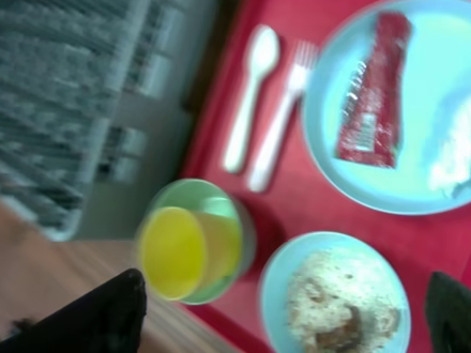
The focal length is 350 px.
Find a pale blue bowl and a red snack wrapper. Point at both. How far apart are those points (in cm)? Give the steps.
Pale blue bowl: at (313, 242), depth ≈ 30.3 cm
Red snack wrapper: at (371, 124), depth ≈ 30.9 cm
Offset in the image plane ≈ 11.6 cm
Depth offset = 30.9 - 30.3 = 0.6 cm
Straight-line distance = √(offset in the image plane² + depth offset²) = √(11.6² + 0.6²) = 11.6 cm
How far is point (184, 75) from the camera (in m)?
0.40
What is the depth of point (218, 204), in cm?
36.3
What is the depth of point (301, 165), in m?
0.35
